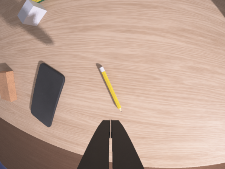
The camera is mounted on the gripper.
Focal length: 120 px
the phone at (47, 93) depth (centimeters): 25.7
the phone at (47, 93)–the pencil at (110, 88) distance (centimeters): 15.4
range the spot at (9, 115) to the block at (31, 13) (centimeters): 37.9
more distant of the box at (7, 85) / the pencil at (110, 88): box
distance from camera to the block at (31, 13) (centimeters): 18.7
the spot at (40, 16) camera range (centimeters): 21.5
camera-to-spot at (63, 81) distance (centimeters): 24.0
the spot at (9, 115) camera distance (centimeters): 33.7
